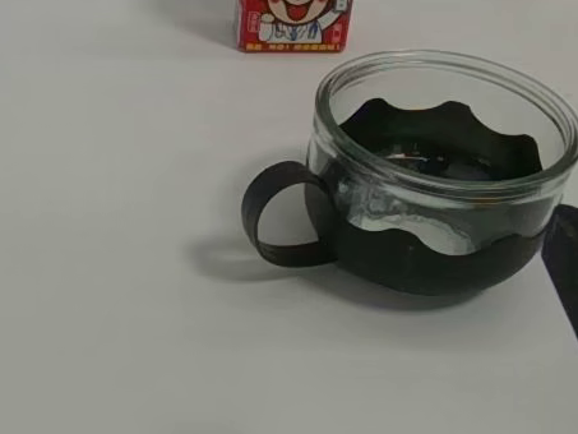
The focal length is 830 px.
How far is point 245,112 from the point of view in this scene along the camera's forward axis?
0.33 m

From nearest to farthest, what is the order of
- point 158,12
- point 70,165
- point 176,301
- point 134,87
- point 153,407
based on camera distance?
1. point 153,407
2. point 176,301
3. point 70,165
4. point 134,87
5. point 158,12

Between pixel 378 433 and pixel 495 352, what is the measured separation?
0.155 ft

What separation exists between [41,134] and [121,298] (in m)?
0.10

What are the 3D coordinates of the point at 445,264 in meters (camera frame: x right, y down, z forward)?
(0.043, 0.014, 0.239)

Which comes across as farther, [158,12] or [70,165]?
[158,12]

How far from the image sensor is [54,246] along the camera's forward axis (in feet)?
0.85

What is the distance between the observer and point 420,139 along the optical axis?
0.29 meters

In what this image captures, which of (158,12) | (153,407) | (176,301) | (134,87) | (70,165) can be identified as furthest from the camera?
(158,12)

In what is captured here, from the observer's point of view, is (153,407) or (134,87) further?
(134,87)

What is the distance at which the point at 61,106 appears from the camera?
0.32 m

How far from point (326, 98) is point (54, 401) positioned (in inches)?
4.62

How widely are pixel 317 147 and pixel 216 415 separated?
85 millimetres

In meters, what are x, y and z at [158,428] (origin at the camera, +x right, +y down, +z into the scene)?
(-0.034, 0.055, 0.209)

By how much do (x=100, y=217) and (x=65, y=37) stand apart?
0.13 meters

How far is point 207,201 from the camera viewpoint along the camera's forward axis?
28.4 cm

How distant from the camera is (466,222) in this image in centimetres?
23.1

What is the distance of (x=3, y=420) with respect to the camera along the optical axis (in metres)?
0.20

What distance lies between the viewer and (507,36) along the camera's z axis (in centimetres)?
40.6

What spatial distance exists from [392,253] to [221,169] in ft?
0.28

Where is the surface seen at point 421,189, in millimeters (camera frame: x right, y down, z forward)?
(34, -7, 228)

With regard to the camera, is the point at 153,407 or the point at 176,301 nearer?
the point at 153,407

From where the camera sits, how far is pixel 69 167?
0.29 meters
